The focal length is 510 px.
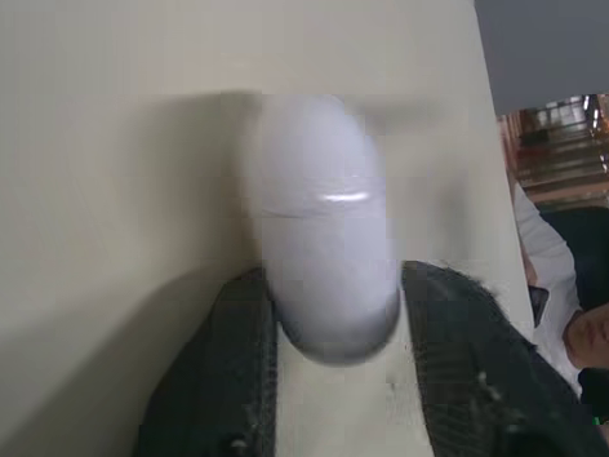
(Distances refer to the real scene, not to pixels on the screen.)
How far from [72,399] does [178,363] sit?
1.4 centimetres

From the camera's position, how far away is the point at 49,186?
6.7 cm

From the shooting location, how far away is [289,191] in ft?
0.245

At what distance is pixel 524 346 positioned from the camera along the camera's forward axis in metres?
0.069

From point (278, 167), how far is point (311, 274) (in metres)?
0.018

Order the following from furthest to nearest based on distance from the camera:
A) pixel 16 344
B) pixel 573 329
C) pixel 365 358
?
1. pixel 573 329
2. pixel 365 358
3. pixel 16 344

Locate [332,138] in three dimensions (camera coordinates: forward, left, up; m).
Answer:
(0.078, -0.004, 0.014)

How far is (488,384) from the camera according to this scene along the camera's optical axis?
0.062m

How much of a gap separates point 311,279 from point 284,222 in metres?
0.010

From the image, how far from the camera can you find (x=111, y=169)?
76 millimetres

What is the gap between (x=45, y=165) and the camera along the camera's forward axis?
67 millimetres

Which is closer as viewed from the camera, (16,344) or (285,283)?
(16,344)

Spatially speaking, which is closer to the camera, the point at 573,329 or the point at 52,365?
the point at 52,365

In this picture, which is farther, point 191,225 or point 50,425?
point 191,225

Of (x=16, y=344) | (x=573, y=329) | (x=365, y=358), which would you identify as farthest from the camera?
(x=573, y=329)

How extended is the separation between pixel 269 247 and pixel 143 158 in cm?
2.5

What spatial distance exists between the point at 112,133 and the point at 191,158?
0.053ft

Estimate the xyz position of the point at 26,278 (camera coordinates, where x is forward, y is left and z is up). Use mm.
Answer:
(63, 35, -6)

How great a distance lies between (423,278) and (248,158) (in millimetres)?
34

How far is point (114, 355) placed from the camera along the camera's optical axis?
0.072 m

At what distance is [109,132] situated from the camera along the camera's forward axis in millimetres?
77

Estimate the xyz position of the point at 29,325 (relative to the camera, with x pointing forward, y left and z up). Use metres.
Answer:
(0.063, 0.034, -0.012)

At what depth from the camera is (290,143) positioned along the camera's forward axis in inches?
2.98
